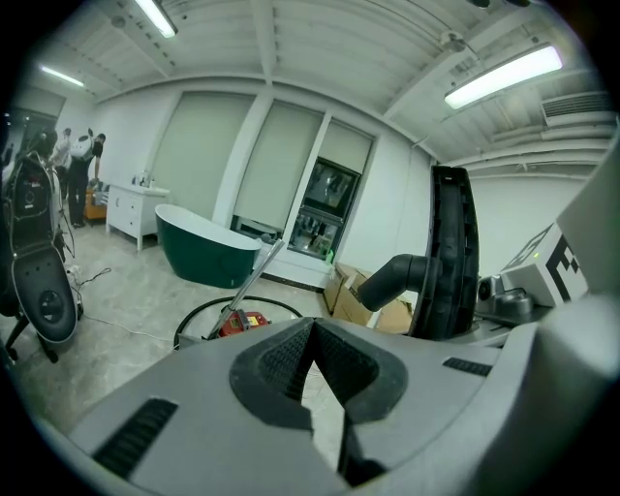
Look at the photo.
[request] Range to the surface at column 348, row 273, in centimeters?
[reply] It's 155.9 cm away.
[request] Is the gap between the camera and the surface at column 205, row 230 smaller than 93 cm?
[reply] no
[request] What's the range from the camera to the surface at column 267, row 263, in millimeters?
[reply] 553 mm, roughly.
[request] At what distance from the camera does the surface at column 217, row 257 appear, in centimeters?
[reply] 126.8 cm.
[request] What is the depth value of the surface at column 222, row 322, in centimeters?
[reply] About 51.7 cm.
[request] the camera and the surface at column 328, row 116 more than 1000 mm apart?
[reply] yes
